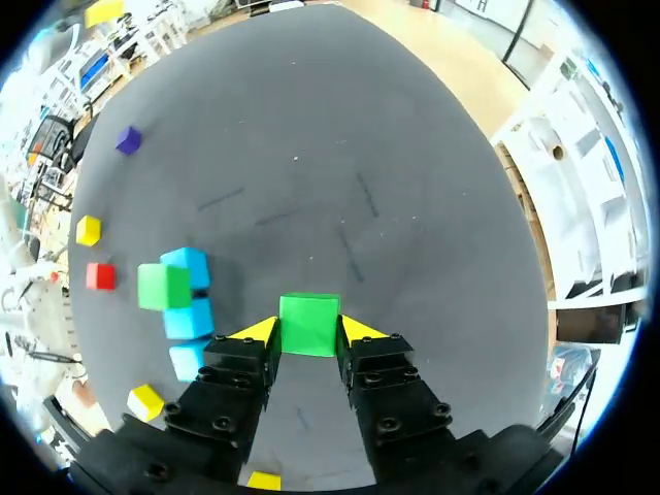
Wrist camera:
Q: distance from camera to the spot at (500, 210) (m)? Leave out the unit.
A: 0.164
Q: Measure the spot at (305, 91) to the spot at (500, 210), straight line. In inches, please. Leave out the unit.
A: 9.9
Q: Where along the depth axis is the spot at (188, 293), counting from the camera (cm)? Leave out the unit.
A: 13.4
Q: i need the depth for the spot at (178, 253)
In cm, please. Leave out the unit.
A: 14.5
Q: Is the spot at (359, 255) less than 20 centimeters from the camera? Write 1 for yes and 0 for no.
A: 1
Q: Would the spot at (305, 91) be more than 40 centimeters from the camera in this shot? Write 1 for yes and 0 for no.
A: 0
